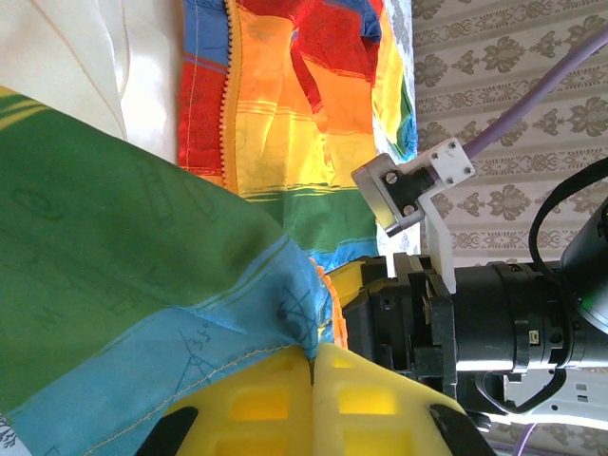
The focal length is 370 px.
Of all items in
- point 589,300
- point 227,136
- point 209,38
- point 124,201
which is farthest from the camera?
point 227,136

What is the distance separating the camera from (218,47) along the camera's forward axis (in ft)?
0.633

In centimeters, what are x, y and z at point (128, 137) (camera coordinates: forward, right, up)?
(16.3, -7.9, 4.0)

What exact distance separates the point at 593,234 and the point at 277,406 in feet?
0.487

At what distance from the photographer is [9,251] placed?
0.357 feet

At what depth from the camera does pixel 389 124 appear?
1.722 feet

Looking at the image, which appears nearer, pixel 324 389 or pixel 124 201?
pixel 324 389

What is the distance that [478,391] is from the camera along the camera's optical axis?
393 mm

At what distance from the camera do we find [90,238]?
11.3 cm

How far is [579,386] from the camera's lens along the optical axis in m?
0.371

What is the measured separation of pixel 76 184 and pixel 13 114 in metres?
0.025

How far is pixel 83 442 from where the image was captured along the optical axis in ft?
0.416

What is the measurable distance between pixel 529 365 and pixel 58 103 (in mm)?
237

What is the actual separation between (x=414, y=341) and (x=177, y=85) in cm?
17.1

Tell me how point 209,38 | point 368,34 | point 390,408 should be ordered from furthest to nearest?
point 368,34
point 209,38
point 390,408

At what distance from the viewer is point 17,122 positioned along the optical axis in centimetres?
10.4

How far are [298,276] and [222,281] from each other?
2.6cm

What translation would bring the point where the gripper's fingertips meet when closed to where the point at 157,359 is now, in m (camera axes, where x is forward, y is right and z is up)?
(0.034, -0.054, -0.011)

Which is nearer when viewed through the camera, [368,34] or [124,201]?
[124,201]

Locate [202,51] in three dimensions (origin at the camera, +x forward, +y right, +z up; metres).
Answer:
(0.187, -0.053, 0.090)

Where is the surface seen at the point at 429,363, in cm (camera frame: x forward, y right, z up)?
(16.8, 5.6, -6.1)

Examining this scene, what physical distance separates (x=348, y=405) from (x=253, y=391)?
19 mm

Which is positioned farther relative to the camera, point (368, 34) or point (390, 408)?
point (368, 34)

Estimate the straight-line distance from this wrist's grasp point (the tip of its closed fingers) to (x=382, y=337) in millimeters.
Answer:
95

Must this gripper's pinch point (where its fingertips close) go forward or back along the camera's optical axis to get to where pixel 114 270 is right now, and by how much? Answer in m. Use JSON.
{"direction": "forward", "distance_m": 0.023}

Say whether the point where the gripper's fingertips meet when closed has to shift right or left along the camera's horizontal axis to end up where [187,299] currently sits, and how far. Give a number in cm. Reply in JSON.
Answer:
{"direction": "left", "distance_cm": 3.8}

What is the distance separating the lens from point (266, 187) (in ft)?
0.778
